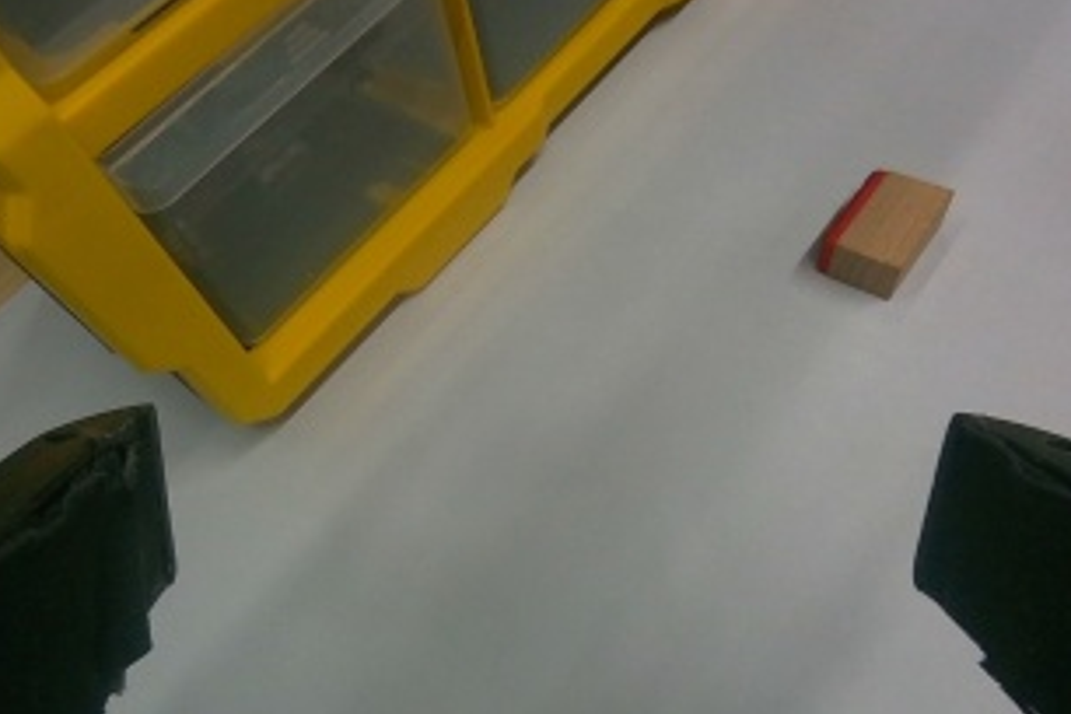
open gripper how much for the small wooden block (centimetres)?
about 2.5cm
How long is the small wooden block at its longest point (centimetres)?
about 3.8cm
